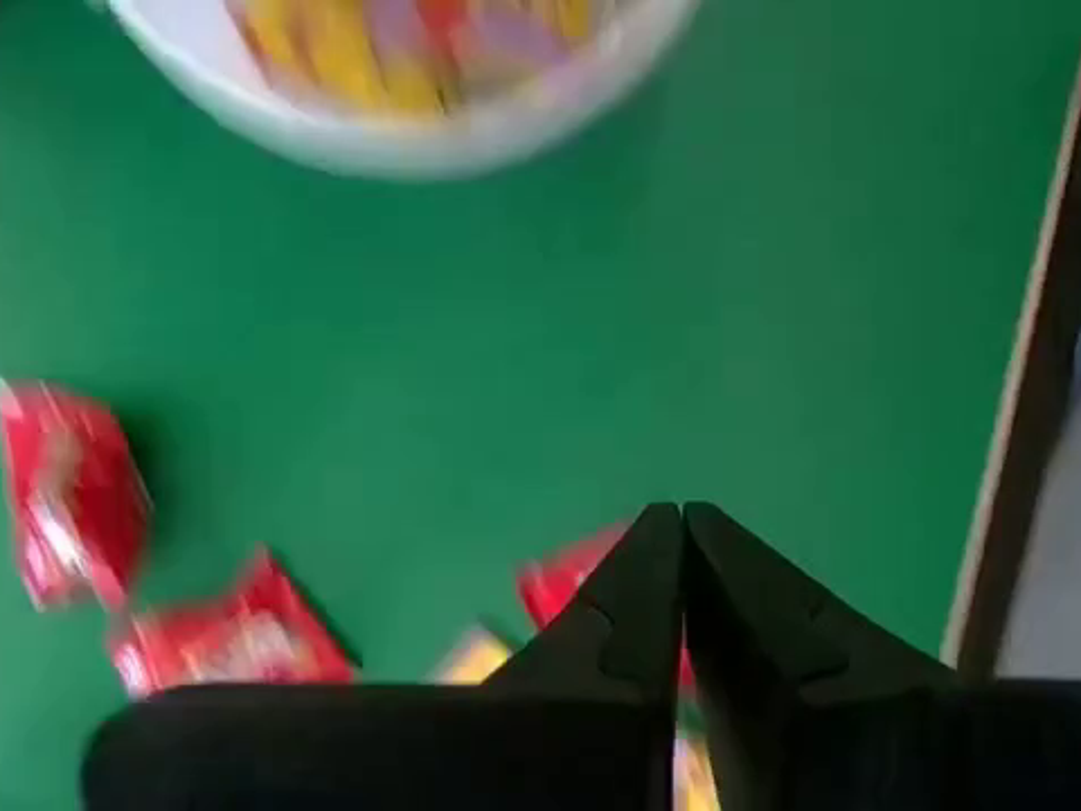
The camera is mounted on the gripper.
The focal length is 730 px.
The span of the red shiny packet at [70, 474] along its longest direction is 8 cm.
